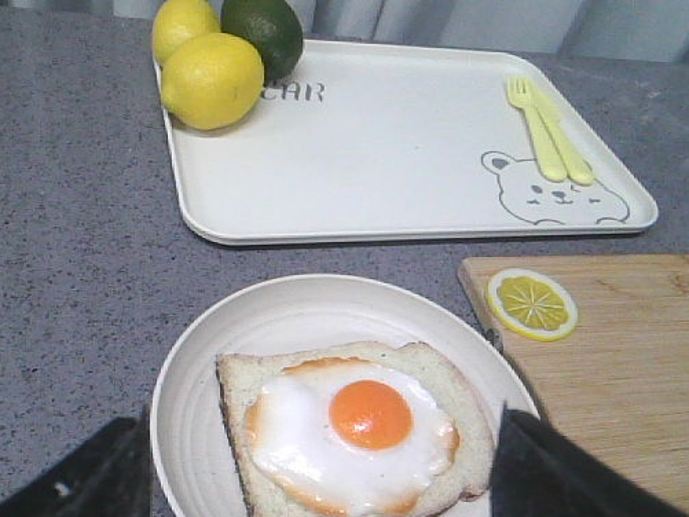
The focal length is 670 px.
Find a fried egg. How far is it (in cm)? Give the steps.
Location: (347, 432)
Edges: (280, 374), (419, 495)
Size in the image = sqrt((419 - 280)^2 + (495 - 374)^2) = 184 px
Actual size: about 9.0 cm
Depth = focal length * actual size / size in the image = 670 * 9.0 / 184 = 32.8 cm
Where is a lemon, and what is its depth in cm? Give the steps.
Location: (527, 299)
Edges: (488, 282), (574, 325)
Size in the image = sqrt((574 - 488)^2 + (325 - 282)^2) = 96 px
Actual size: about 5.9 cm
Depth = focal length * actual size / size in the image = 670 * 5.9 / 96 = 41.2 cm
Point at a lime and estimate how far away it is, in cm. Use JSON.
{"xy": [267, 24], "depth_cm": 53.4}
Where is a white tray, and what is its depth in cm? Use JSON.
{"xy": [387, 143], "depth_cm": 55.3}
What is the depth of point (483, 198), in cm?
52.6
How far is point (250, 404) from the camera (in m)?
0.330
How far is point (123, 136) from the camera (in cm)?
49.2
